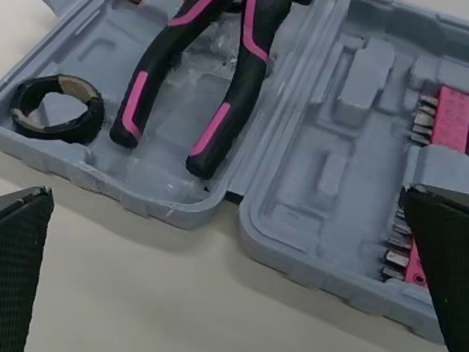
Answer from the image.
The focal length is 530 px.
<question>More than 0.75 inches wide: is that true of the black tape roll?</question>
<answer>Yes.</answer>
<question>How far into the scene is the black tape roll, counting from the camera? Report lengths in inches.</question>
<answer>9.3 inches.</answer>
